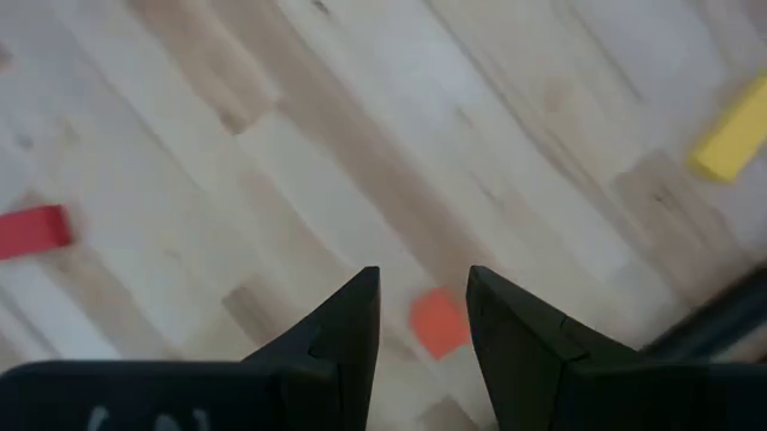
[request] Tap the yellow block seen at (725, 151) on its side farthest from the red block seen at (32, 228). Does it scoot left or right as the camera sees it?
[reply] left
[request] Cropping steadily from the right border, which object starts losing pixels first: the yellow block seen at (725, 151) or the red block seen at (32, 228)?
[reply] the yellow block
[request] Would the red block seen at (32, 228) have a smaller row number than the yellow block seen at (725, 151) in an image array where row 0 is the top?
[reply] no
